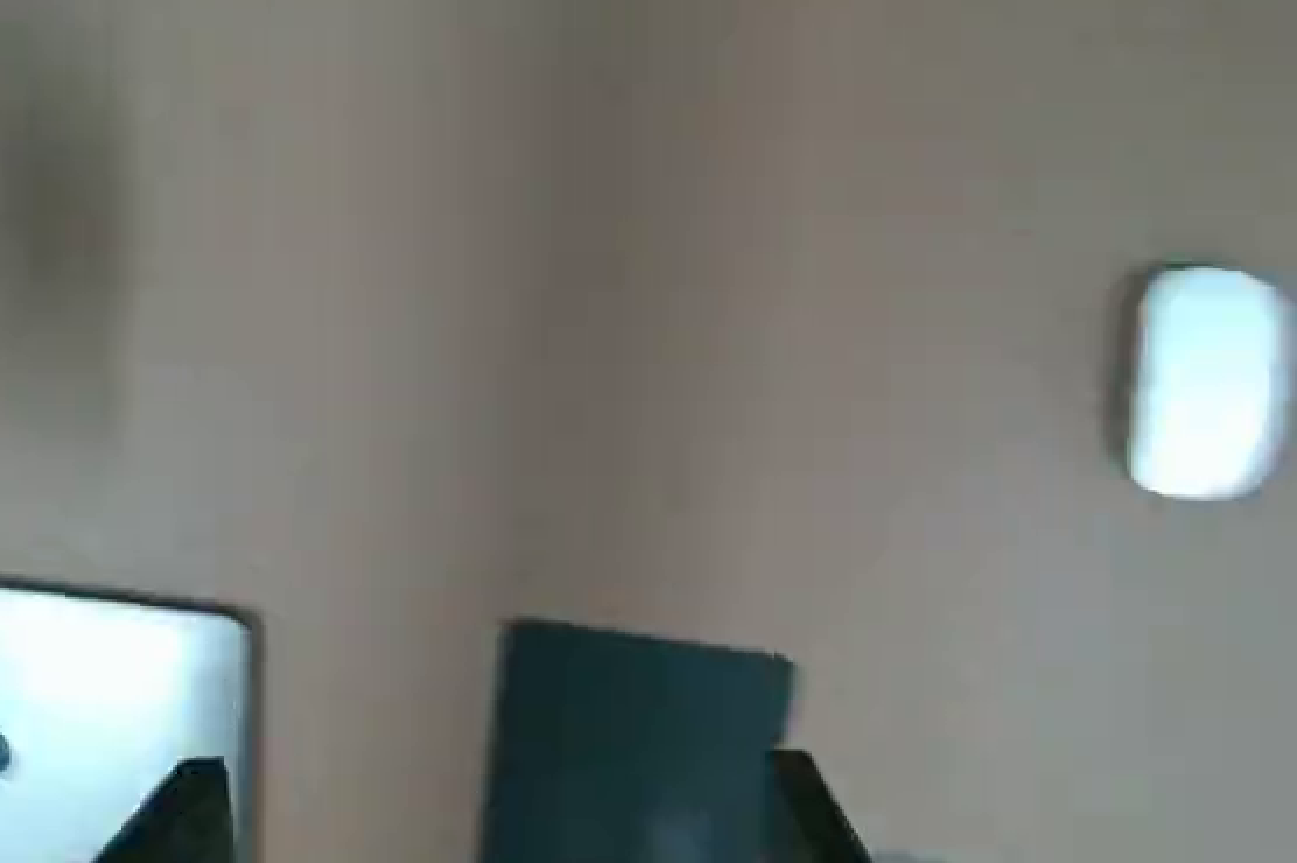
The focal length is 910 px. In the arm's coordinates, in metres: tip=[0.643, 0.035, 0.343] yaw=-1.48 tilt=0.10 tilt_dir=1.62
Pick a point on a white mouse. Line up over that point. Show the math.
White mouse: at (1211, 381)
Where the gripper would land: (601, 474)
Offset right in the image ≈ 0.297 m
Offset up in the image ≈ 0.049 m
Image right, in the arm's axes = (cos(yaw), sin(yaw)) = (cos(-1.48), sin(-1.48)) = (0.091, -0.996)
Image up, in the arm's axes = (-sin(yaw), cos(yaw)) = (0.996, 0.091)
Move = offset right × image right + offset up × image up = 0.297 × (0.091, -0.996) + 0.049 × (0.996, 0.091) = (0.076, -0.291) m
New position = tip + move = (0.643, 0.035) + (0.076, -0.291) = (0.719, -0.256) m
Length of the move = √(0.076² + (-0.291)²) = 0.301 m
Already lined up (within 0.02 m)? 0.301 ≥ 0.02, so no
